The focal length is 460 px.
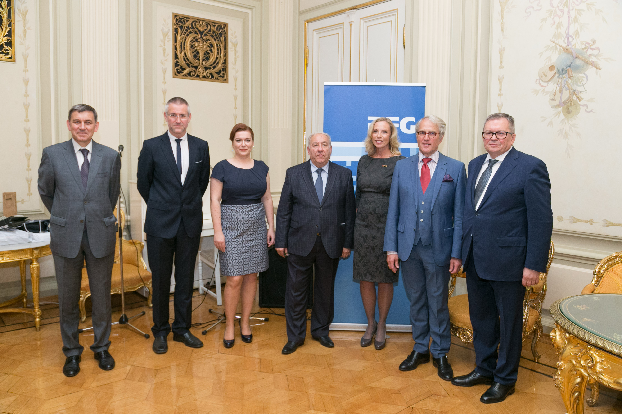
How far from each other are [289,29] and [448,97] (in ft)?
8.45

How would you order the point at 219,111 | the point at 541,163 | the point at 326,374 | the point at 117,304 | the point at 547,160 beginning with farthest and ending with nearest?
1. the point at 219,111
2. the point at 117,304
3. the point at 547,160
4. the point at 326,374
5. the point at 541,163

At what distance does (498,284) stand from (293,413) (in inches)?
54.4

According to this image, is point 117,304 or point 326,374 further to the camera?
point 117,304

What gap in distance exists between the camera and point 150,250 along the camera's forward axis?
331 centimetres

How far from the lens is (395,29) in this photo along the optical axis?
4781 mm

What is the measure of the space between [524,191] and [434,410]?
4.33 ft

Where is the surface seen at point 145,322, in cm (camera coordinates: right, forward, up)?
(-144, 400, -100)

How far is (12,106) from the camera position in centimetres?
432

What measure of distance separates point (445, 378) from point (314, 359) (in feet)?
2.91

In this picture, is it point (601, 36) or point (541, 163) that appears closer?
point (541, 163)

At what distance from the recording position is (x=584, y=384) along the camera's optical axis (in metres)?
2.00

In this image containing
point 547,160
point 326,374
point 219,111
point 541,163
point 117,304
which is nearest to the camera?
point 541,163

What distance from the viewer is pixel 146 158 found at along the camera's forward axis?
126 inches

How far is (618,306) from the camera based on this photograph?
6.79ft

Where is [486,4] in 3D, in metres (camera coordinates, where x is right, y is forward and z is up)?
(1.53, 4.02, 1.77)

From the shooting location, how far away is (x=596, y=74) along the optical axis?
3.42 m

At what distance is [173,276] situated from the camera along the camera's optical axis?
4.78 m

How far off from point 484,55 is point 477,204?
1.94m

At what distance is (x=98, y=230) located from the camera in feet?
9.64

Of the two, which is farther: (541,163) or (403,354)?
(403,354)

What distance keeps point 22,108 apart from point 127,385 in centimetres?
302

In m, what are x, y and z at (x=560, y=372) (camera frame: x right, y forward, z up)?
(1.12, 2.07, -0.74)
